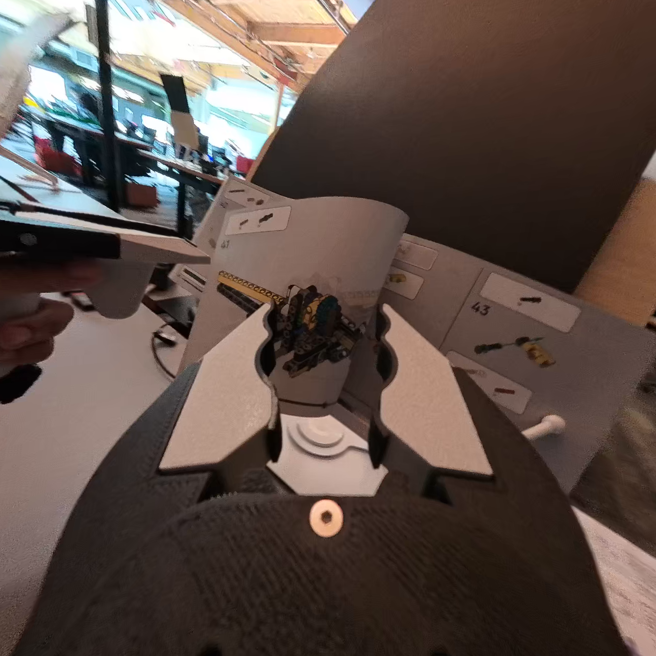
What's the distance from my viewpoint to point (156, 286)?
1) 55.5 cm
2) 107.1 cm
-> 1
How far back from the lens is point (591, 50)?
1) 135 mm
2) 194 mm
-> 2
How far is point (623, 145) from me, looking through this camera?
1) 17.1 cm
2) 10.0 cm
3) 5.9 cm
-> 1
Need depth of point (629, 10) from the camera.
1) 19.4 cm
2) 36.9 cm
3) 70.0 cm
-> 1
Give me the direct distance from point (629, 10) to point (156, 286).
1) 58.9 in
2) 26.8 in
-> 2
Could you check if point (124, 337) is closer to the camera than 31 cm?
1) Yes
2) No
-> 2
